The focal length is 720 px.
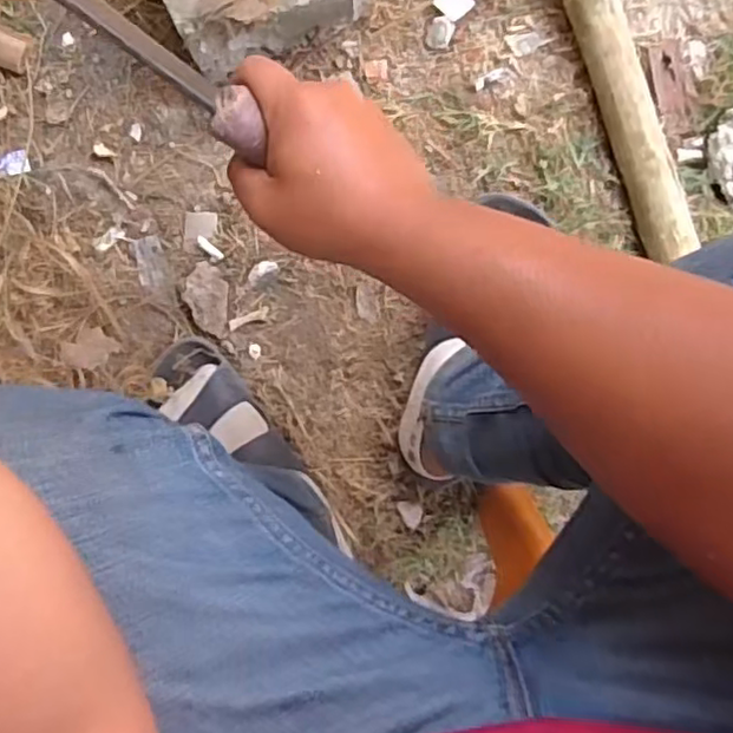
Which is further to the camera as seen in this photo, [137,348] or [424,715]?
[137,348]

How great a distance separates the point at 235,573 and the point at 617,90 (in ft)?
1.634

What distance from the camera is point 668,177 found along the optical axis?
636 mm

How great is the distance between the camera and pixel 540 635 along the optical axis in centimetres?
40.3

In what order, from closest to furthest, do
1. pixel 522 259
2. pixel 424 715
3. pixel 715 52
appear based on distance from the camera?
pixel 522 259, pixel 424 715, pixel 715 52

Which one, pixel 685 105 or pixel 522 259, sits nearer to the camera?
pixel 522 259

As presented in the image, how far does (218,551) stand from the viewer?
34.6 cm

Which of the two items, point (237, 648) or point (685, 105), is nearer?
point (237, 648)

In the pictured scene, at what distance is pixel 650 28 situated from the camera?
641 millimetres

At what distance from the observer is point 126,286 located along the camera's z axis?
0.684 meters

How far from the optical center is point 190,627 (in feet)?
1.075

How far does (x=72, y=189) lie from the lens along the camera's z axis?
661 mm

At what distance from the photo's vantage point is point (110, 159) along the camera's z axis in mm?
651

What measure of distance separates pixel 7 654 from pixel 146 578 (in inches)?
3.88

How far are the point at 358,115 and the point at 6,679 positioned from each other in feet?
0.918

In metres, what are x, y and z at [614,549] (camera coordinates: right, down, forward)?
(0.115, 0.084, 0.401)

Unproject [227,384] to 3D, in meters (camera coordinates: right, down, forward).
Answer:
(-0.135, 0.013, 0.673)

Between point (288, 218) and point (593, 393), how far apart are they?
6.14 inches

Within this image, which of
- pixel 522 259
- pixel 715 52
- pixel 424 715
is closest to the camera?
pixel 522 259

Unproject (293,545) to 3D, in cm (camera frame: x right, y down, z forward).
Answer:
(-4.1, 8.6, 38.0)

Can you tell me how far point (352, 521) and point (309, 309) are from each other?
20.2cm

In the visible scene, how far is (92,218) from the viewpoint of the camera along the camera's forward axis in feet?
2.193

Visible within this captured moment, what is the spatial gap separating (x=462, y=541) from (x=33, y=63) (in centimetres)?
61.3
